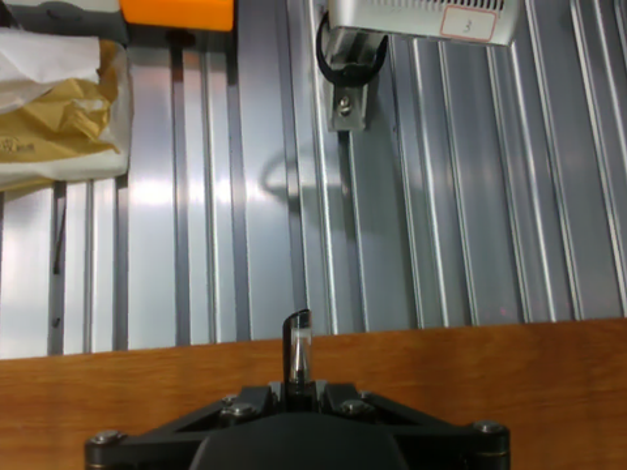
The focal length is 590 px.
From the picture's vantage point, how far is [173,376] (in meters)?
0.381

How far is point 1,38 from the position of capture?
0.354 m

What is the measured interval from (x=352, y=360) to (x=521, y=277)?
0.140 m

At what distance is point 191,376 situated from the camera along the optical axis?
15.06 inches

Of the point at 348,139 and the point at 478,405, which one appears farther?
the point at 348,139

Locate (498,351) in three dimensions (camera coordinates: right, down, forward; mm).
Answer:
(128, 81, 410)

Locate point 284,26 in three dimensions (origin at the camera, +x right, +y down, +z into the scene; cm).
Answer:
(-2.2, -15.8, 44.5)

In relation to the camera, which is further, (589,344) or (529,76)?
(529,76)

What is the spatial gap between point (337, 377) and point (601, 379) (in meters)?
0.187

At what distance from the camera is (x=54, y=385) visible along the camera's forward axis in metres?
0.371

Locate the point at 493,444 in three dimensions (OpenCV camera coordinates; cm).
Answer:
(3.6, 4.2, 11.9)

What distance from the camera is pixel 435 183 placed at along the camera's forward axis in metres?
0.436

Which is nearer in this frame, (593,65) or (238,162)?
(238,162)

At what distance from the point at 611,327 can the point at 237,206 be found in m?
0.281

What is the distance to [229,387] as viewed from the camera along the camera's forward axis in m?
0.384

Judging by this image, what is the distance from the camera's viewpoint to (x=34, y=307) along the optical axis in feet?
1.253

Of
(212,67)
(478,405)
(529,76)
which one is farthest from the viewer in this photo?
(529,76)

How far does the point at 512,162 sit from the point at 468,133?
4.0 centimetres

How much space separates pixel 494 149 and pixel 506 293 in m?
0.109

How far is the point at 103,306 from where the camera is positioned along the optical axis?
0.388 m

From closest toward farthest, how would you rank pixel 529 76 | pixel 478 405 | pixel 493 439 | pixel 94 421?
pixel 493 439 → pixel 94 421 → pixel 478 405 → pixel 529 76

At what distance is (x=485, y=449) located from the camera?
119 mm

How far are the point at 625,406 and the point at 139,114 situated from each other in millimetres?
397
